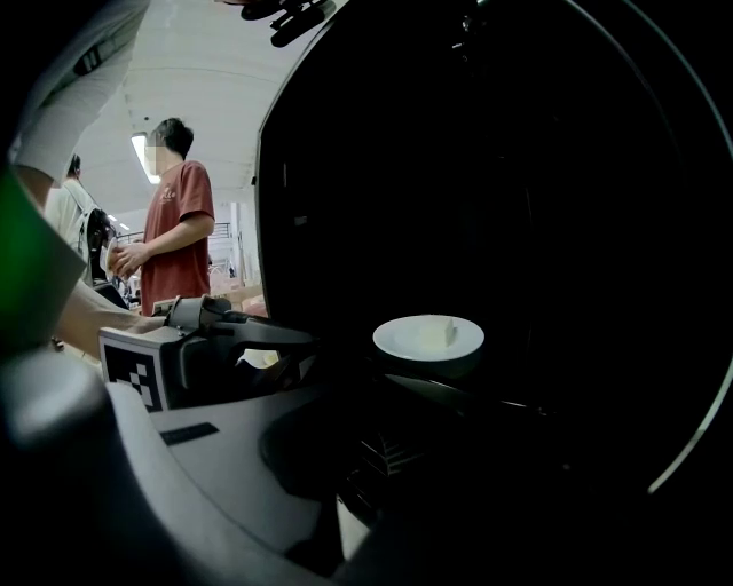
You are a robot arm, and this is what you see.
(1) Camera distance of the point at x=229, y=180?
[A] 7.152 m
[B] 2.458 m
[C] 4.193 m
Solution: B
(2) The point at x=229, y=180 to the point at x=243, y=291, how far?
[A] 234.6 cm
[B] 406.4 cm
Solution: A
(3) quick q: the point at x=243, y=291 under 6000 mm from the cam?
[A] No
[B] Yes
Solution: B
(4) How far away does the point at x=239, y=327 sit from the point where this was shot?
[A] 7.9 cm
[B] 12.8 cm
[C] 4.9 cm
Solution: B
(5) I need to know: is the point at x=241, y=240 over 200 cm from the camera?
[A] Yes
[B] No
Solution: A
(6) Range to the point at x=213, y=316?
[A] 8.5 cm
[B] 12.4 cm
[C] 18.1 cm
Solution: B
